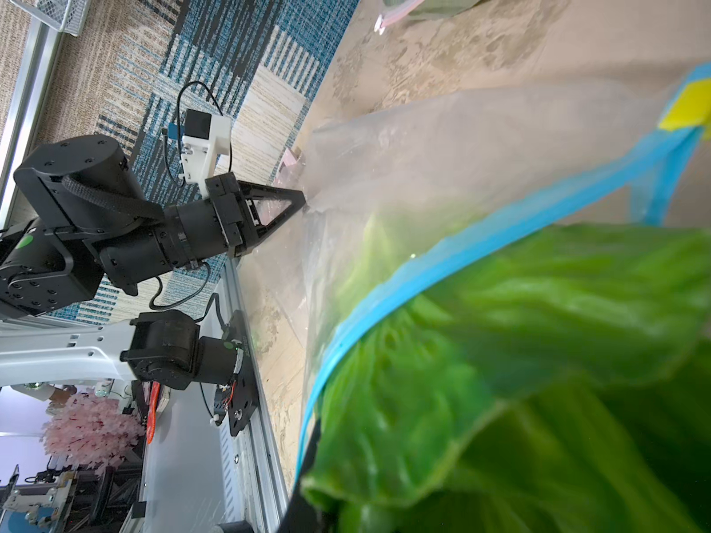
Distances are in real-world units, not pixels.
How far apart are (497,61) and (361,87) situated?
0.222 m

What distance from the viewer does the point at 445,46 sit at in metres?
0.308

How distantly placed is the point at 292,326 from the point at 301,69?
0.507 metres

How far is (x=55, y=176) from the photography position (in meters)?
0.195

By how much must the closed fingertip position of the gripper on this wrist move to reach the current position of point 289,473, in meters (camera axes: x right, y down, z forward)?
(-0.062, 0.147, 0.208)

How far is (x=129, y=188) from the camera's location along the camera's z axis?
23.2 cm

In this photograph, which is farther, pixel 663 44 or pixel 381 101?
pixel 381 101

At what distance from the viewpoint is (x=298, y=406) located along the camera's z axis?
1.068 ft

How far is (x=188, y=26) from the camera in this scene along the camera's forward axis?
0.502 metres

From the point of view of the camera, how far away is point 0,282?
0.232 meters

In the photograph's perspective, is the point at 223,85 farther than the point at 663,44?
Yes

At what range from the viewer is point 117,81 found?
0.492 metres

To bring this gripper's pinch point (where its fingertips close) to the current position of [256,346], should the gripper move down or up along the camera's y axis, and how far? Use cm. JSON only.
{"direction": "down", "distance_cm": 6.4}

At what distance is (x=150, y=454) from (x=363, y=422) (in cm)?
91.2

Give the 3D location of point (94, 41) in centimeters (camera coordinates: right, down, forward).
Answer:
(-42.8, -34.3, 45.7)

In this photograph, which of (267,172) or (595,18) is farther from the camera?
(267,172)

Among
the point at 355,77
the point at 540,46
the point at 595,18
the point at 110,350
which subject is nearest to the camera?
the point at 595,18

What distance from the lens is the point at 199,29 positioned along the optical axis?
0.510m

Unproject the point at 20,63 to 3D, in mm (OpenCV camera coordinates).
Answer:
(-526, -296, 429)

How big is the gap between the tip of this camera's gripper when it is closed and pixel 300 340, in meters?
0.272

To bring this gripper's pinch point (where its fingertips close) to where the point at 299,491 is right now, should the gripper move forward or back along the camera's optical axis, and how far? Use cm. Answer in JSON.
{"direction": "back", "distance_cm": 2.9}

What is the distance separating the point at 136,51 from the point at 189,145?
0.357 metres

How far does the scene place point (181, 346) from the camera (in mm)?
384

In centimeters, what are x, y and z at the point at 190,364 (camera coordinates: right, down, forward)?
(-22.7, 12.6, 39.7)

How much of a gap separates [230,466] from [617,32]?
549mm

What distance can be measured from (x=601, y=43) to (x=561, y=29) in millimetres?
35

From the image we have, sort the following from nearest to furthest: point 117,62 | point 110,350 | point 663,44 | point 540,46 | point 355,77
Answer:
point 663,44, point 540,46, point 110,350, point 355,77, point 117,62
